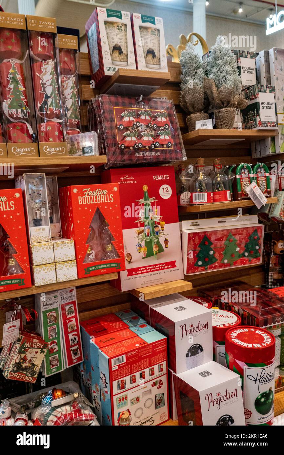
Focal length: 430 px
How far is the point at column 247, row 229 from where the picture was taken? 47.2 in
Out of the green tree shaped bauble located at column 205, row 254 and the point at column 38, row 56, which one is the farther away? the green tree shaped bauble located at column 205, row 254
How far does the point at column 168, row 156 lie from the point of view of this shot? 40.5 in
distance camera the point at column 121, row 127 38.5 in
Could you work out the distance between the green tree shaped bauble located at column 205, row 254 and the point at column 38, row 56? 24.7 in
